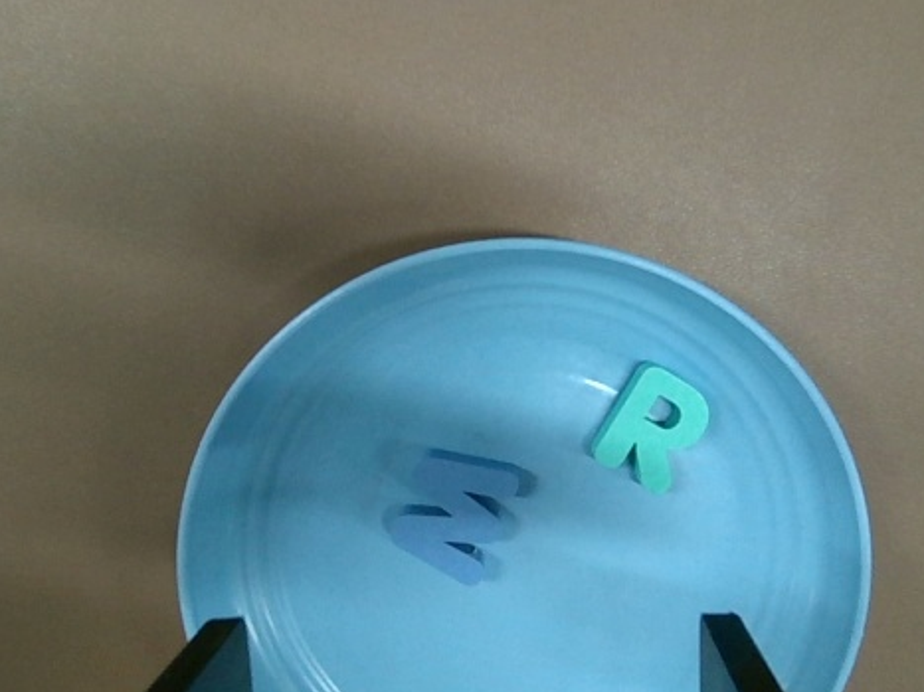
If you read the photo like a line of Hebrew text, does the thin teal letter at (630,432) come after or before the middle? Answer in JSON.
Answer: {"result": "before"}
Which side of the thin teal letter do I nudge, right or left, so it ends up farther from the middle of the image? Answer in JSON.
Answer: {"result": "left"}
